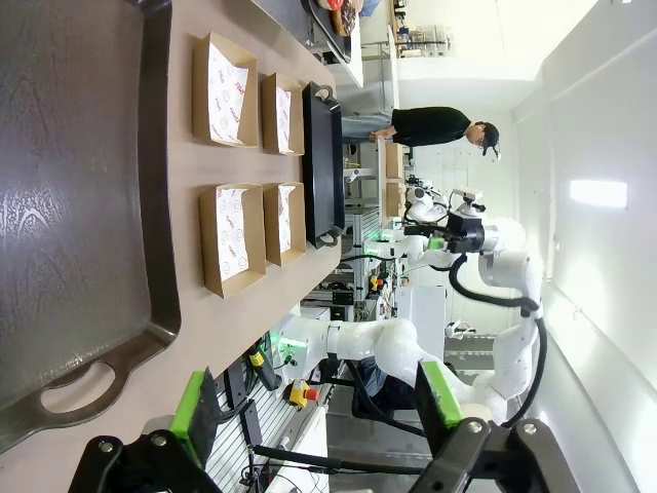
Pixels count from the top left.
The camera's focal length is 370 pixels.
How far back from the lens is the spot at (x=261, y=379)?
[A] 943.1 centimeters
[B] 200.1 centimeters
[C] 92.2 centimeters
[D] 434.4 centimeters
[C] 92.2 centimeters
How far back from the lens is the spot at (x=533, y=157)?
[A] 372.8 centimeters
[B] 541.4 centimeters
[A] 372.8 centimeters
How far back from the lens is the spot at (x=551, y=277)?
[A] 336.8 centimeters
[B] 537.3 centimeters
[A] 336.8 centimeters
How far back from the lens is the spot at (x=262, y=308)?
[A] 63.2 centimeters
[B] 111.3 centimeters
[A] 63.2 centimeters
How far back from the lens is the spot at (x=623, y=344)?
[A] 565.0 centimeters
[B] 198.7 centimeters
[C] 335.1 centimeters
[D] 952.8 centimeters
[B] 198.7 centimeters
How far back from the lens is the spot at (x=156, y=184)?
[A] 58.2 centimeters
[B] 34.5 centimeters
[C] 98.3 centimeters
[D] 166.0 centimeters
[B] 34.5 centimeters
